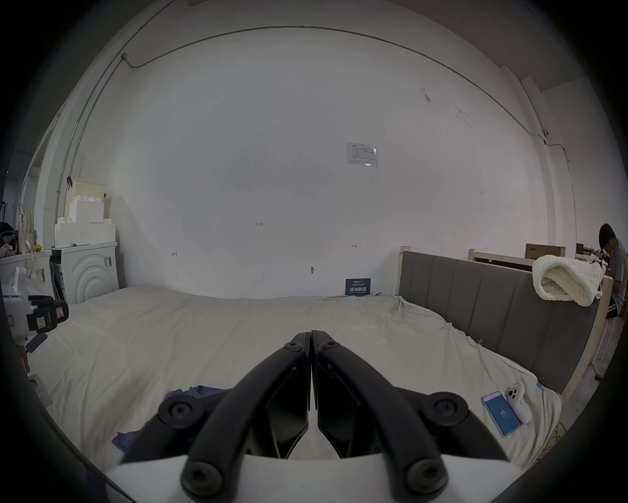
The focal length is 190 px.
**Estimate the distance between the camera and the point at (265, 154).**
The camera is 108.8cm from the point at (265, 154).

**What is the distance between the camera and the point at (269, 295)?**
116.8cm.

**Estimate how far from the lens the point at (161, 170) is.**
Close to 100.9cm.

